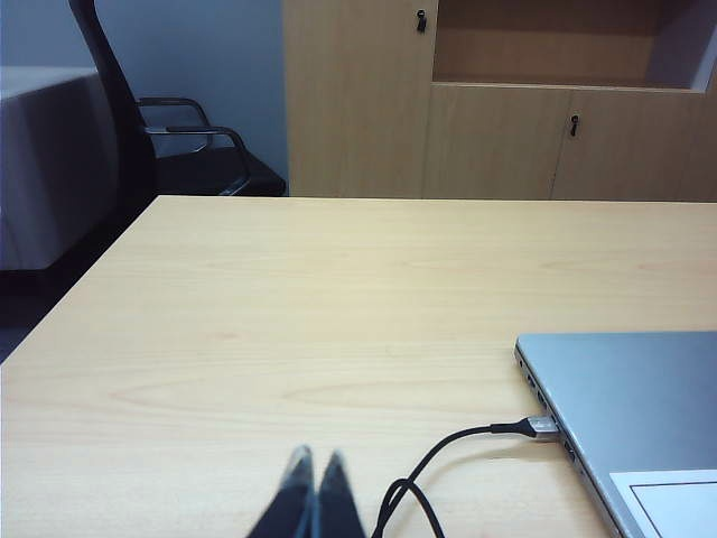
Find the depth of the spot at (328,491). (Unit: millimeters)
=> ~83 millimeters
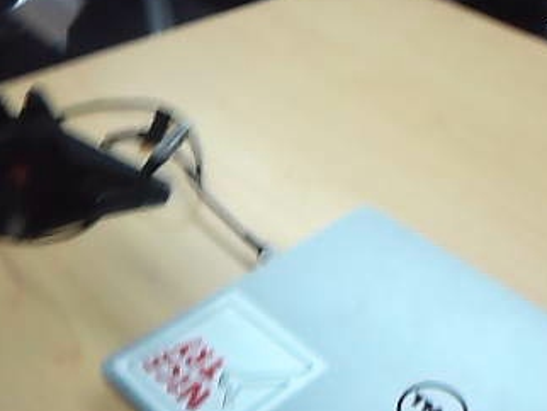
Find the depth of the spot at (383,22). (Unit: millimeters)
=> ~890 millimeters
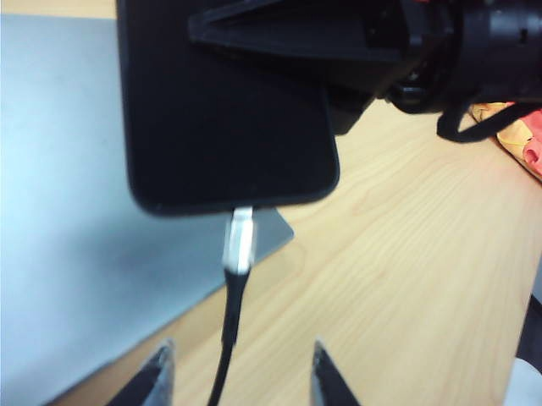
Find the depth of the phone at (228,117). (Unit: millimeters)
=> ~145 millimeters
